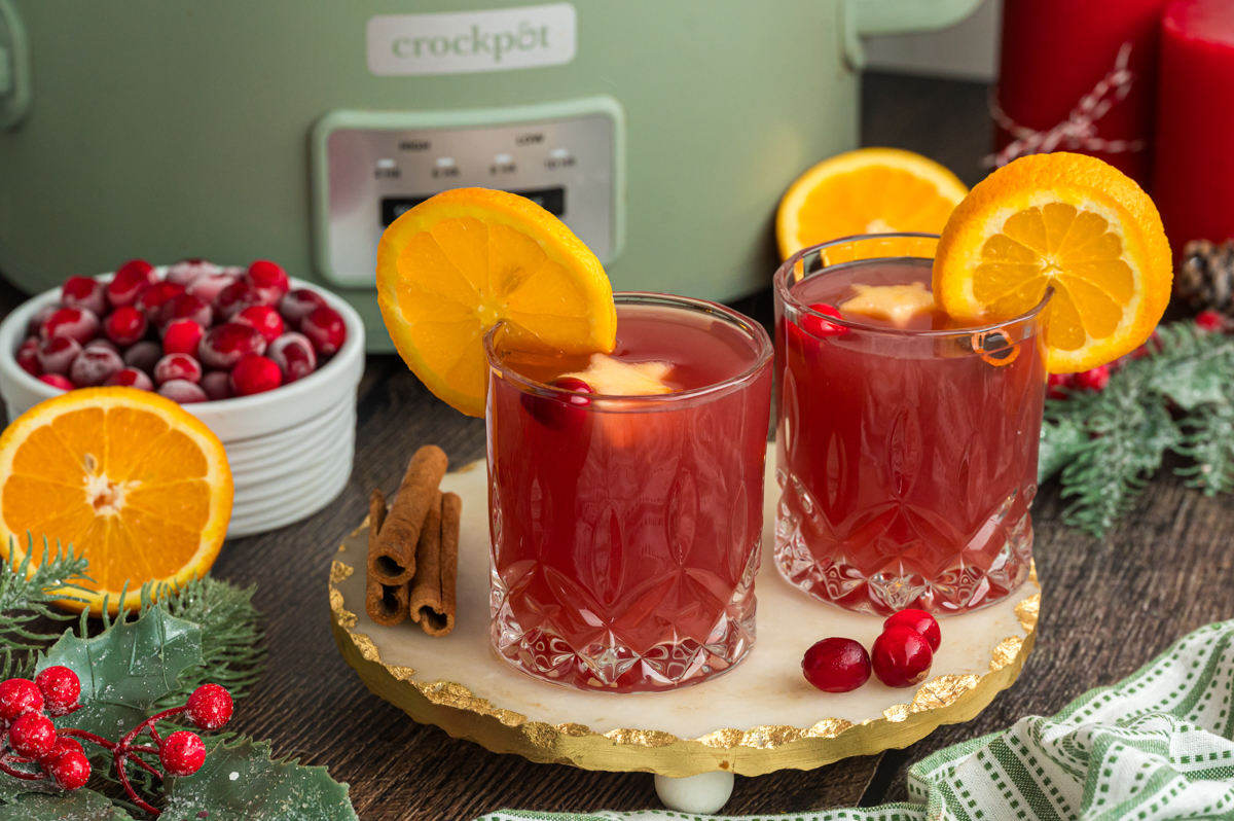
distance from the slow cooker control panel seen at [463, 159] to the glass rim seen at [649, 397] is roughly 264 mm
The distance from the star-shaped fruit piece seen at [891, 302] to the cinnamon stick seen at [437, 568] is 166 mm.
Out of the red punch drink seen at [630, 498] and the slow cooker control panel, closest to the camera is the red punch drink.
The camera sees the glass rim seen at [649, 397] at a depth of 571 mm.
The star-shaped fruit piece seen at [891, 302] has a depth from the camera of 645 mm.
